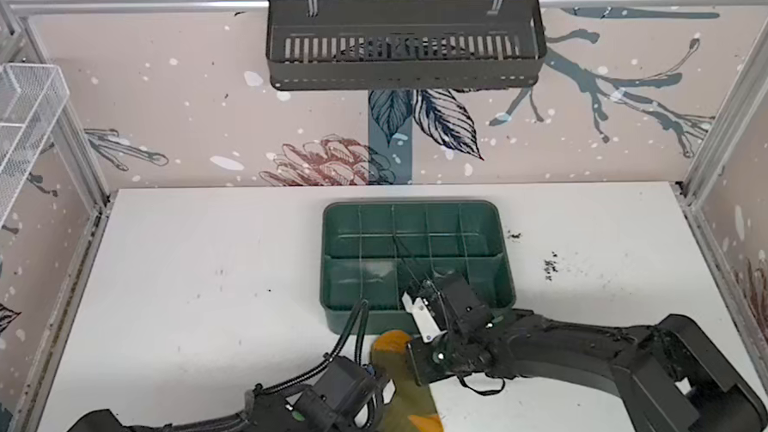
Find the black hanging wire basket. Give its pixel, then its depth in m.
(315, 43), 0.952 m
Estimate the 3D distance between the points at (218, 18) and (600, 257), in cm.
77.4
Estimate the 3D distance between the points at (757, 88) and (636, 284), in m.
0.388
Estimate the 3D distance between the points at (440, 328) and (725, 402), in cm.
34.6
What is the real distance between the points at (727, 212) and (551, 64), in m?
0.453
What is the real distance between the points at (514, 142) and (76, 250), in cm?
86.7
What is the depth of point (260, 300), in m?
1.081
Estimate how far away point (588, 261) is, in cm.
111.8
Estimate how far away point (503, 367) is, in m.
0.718
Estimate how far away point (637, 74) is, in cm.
107.9
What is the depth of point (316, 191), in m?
1.256
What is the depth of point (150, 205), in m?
1.237
